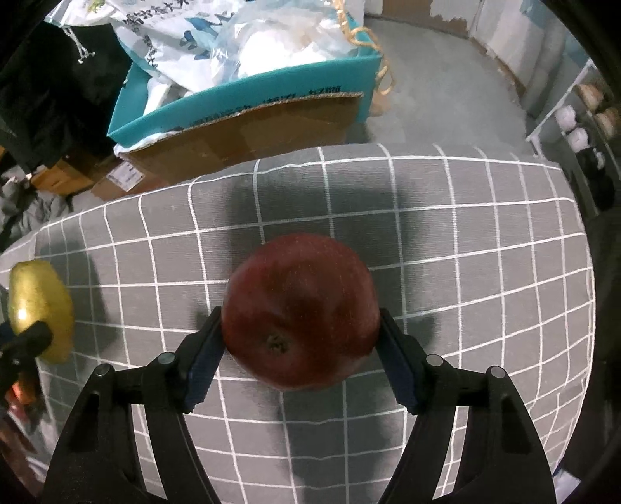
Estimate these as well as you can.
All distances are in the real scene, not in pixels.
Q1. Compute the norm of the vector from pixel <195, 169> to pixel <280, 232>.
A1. 0.276 meters

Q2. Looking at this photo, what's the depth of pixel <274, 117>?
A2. 0.263 meters

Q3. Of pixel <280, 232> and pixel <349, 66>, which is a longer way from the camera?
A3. pixel <349, 66>

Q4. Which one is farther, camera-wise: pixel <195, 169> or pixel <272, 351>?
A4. pixel <195, 169>

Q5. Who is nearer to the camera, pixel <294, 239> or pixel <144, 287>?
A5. pixel <294, 239>

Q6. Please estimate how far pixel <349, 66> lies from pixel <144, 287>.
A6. 0.285 meters

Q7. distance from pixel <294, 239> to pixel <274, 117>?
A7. 0.238 meters

